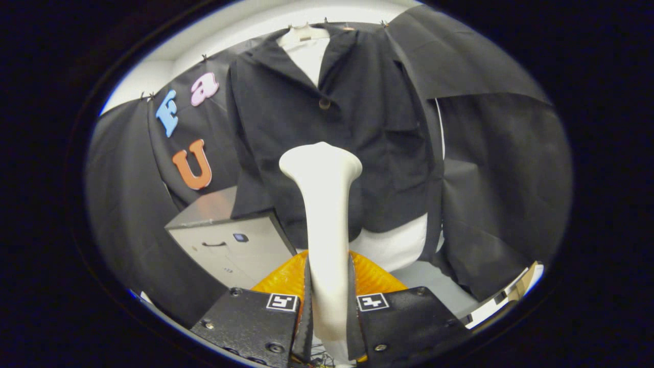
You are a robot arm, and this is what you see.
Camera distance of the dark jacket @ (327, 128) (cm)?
The dark jacket @ (327, 128) sits about 29.1 cm away.
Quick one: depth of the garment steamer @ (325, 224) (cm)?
It's roughly 12.9 cm from the lens.
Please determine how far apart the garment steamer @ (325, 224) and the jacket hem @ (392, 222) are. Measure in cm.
About 24.6 cm, straight-line.
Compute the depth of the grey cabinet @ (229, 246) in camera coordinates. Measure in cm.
Approximately 39.9 cm.
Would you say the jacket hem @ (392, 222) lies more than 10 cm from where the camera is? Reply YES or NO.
YES
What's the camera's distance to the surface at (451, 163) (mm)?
Maybe 713 mm.
